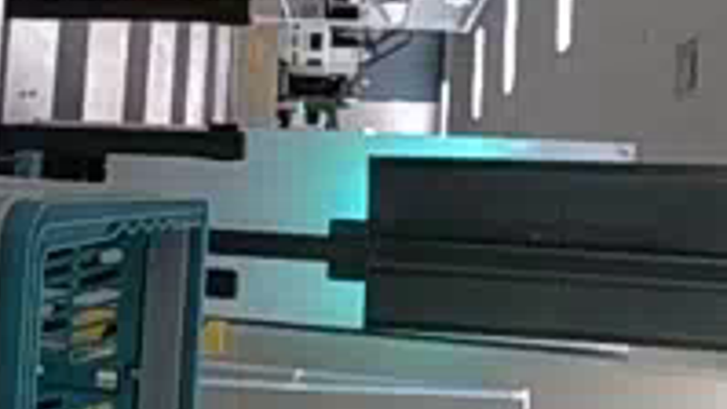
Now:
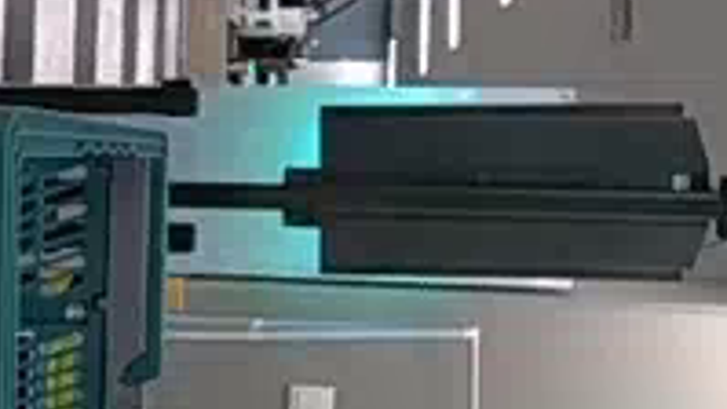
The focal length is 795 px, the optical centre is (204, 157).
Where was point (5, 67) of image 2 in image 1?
[55, 103]
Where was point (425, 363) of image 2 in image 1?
out of view
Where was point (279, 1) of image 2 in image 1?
[331, 41]
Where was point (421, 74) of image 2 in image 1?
[474, 120]
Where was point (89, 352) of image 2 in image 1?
out of view
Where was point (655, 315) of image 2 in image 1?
[723, 385]
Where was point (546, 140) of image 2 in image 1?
[605, 200]
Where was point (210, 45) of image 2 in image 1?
[260, 83]
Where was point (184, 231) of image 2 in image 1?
[226, 278]
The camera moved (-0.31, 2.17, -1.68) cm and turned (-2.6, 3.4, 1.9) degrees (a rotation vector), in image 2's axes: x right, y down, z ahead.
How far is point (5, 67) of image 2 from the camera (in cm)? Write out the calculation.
In image 1: (55, 103)
Lens distortion: small
Without the rotation = (55, 103) rotated by (2.6, -3.4, -1.9) degrees = (3, 72)
Disparity in y = 72 - 67 = 5 px, too small to triangulate
Depth ~ 284.9 cm
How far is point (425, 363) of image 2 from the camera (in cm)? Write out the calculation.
In image 1: out of view, so can't triangulate
Depth ~ 217.2 cm
